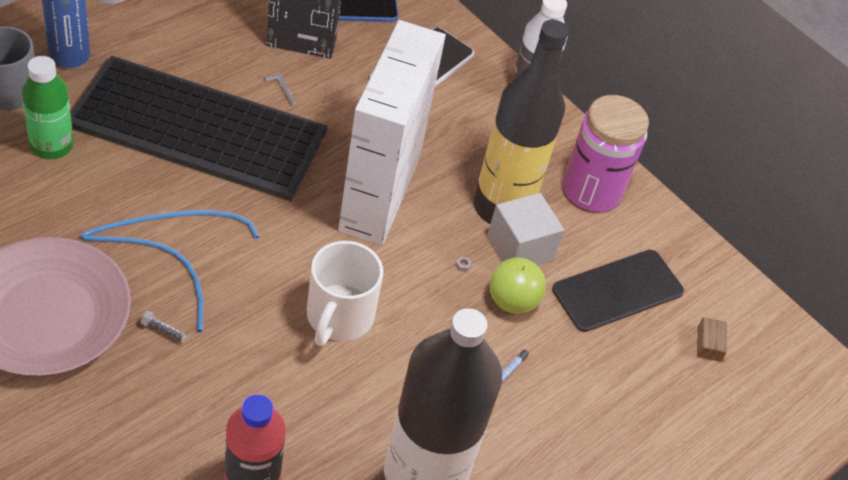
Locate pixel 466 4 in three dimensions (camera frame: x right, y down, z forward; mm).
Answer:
(72, -401, 2166)

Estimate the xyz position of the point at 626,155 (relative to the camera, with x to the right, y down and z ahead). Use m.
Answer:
(0.245, -0.102, 1.543)

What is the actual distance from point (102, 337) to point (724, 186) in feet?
3.11

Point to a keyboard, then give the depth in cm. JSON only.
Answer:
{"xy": [199, 127], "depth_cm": 160.2}

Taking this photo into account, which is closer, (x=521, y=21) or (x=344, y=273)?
(x=344, y=273)

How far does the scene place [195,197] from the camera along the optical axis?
1.55m

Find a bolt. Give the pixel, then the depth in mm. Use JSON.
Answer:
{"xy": [162, 326], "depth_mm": 1418}

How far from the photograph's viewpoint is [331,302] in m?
1.39

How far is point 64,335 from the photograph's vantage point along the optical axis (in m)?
1.40

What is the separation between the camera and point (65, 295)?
4.706 feet

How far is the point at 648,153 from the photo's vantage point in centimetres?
197.4

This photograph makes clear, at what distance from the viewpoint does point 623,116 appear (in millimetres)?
1544

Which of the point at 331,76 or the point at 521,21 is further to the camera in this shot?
the point at 521,21

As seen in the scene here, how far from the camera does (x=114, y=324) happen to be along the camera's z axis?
1.40 metres

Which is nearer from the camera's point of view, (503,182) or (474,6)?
(503,182)

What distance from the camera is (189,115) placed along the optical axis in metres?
1.61

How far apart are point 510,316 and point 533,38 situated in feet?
1.23

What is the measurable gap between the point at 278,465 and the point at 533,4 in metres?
1.01

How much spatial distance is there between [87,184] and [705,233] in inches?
30.58
